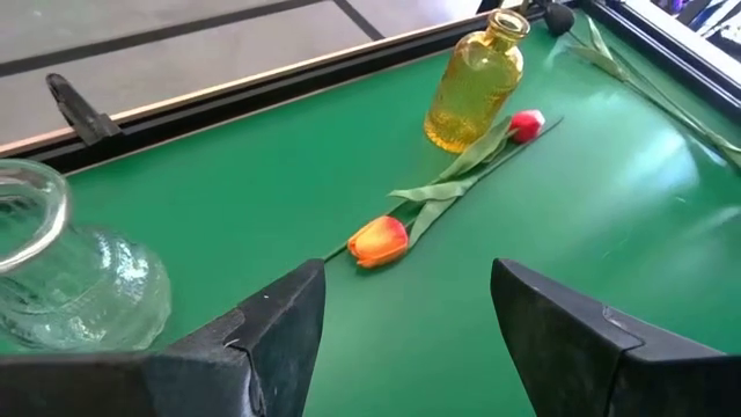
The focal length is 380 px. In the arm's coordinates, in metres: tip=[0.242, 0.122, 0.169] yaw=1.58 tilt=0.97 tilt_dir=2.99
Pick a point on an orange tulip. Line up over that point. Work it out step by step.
Orange tulip: at (379, 241)
Where the gripper would land: (330, 385)
Error right in the picture ~ 0.027 m
Error up in the picture ~ 0.097 m
Picture right, in the arm's axes = (cos(yaw), sin(yaw)) = (cos(1.58), sin(1.58)) = (-0.009, 1.000)
Picture up, in the arm's axes = (-sin(yaw), cos(yaw)) = (-1.000, -0.009)
Move = error right * picture right + error up * picture up = 0.027 * (-0.009, 1.000) + 0.097 * (-1.000, -0.009) = (-0.097, 0.026) m
Target = tip + move = (0.242, 0.122) + (-0.097, 0.026) = (0.145, 0.148) m
Length of the move = sqrt((-0.097)**2 + 0.026**2) = 0.100 m
Lined up before moving (within 0.02 m)? 0.100 >= 0.02, so no
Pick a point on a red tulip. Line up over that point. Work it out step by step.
Red tulip: at (527, 123)
Where the gripper would land: (330, 385)
Error right in the picture ~ 0.185 m
Error up in the picture ~ 0.253 m
Picture right, in the arm's axes = (cos(yaw), sin(yaw)) = (cos(1.58), sin(1.58)) = (-0.009, 1.000)
Picture up, in the arm's axes = (-sin(yaw), cos(yaw)) = (-1.000, -0.009)
Move = error right * picture right + error up * picture up = 0.185 * (-0.009, 1.000) + 0.253 * (-1.000, -0.009) = (-0.255, 0.183) m
Target = tip + move = (0.242, 0.122) + (-0.255, 0.183) = (-0.013, 0.305) m
Length of the move = sqrt((-0.255)**2 + 0.183**2) = 0.314 m
Lined up before moving (within 0.02 m)? 0.314 >= 0.02, so no
